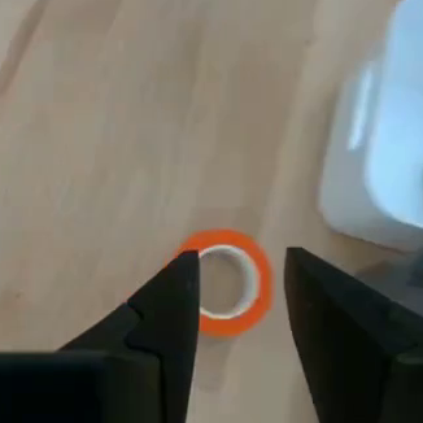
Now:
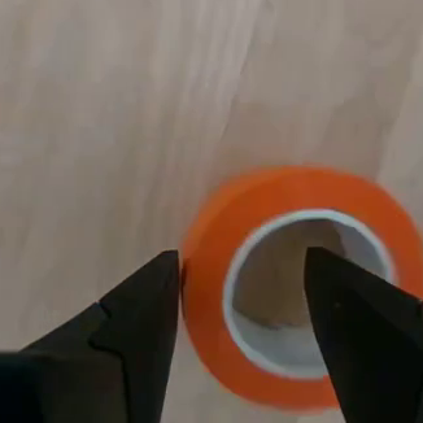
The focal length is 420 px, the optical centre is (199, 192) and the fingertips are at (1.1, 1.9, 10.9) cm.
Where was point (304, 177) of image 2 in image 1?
[226, 232]
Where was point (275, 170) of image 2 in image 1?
[213, 229]
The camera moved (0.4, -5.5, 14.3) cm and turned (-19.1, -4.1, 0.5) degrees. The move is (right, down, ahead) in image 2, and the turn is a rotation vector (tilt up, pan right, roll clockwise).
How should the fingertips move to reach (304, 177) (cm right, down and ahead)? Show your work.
In image 1: (226, 232)
Lens distortion: small
Corrected for the turn = (226, 232) rotated by (19.1, 4.1, -0.5) degrees = (257, 89)
Parallax in y = 89 − 177 = -88 px
Pixels from centre = 89 − 192 = -103 px
Depth = (focal length × move down − pixels from centre × move ahead) / parallax = (420 × (-5.5) − (-103) × 14.3) / (-88) = (-2310 − (-1472.9)) / (-88) = -837.1 / (-88) = 9.5 cm
Right of the camera = (x − centre x) × depth / focal length = (304 − 199) × 9.5 / 420 = 2.4 cm
Down from the camera = (y − centre y) × depth / focal length = (177 − 192) × 9.5 / 420 = -0.3 cm
From the fingertips = (right, down, depth) − fingertips = (2.4, -0.3, 9.5) − (1.1, 1.9, 10.9) = (1.3, -2.2, -1.4) cm
Between the fingers? no
